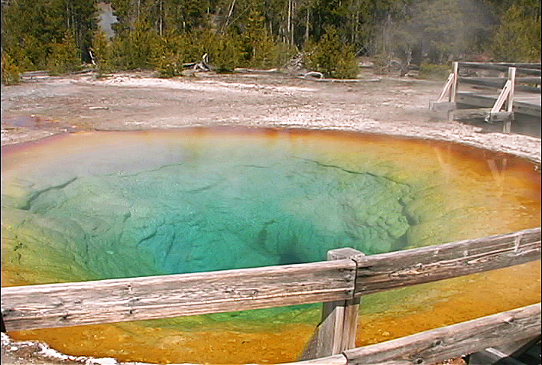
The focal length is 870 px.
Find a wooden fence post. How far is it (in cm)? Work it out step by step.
Location: (335, 320)
Edges: (326, 356), (352, 249)
Size in pixels = √((352 − 326)² + (356 − 249)²) = 110 px
Actual size ≈ 41.9 cm
Distance from the camera = focal length × actual size ÷ size in pixels = 870 × 41.9 ÷ 110 = 331.4 cm
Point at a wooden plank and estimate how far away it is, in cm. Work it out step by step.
Location: (445, 261)
Edges: (356, 278), (540, 242)
Size in pixels = √((540 − 356)² + (278 − 242)²) = 187 px
Actual size ≈ 66.9 cm
Distance from the camera = focal length × actual size ÷ size in pixels = 870 × 66.9 ÷ 187 = 311.2 cm
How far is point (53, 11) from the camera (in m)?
2.606
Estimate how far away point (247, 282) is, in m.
3.073
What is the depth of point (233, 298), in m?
3.115
